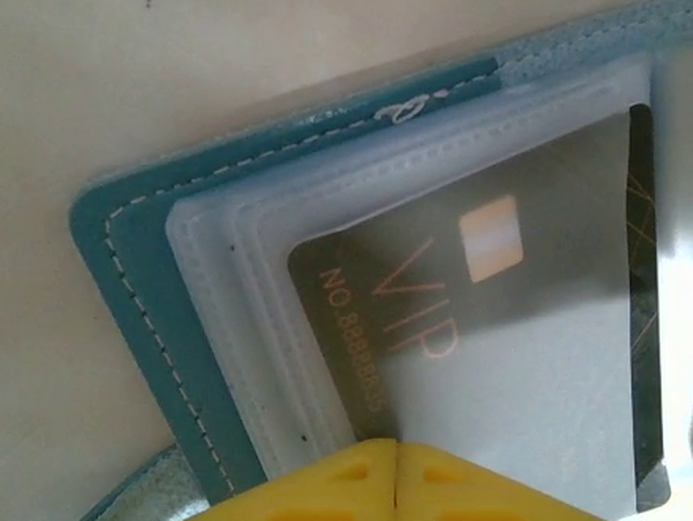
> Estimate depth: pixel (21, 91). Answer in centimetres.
6.9cm
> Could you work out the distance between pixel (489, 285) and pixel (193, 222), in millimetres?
40mm
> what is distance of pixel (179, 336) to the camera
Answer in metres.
0.081m
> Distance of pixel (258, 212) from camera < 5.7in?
Yes
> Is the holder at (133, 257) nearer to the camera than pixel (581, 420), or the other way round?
The holder at (133, 257)
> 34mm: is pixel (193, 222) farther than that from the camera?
Yes
